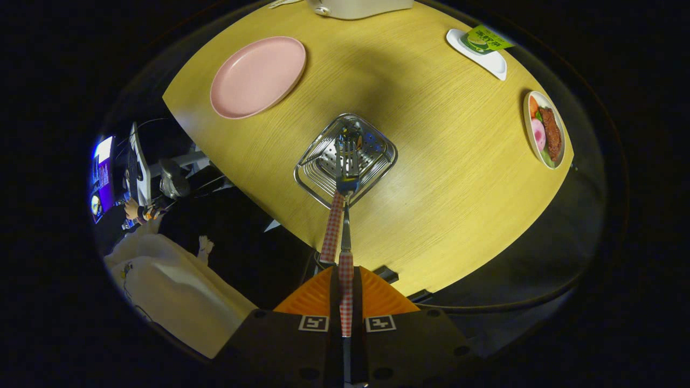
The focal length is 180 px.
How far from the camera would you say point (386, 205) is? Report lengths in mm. About 286mm.
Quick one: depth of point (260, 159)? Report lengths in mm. About 276mm.
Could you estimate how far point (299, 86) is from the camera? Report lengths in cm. About 21.1cm.
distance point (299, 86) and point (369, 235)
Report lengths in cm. About 31.9cm.
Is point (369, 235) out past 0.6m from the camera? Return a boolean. False
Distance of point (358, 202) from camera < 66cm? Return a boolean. True
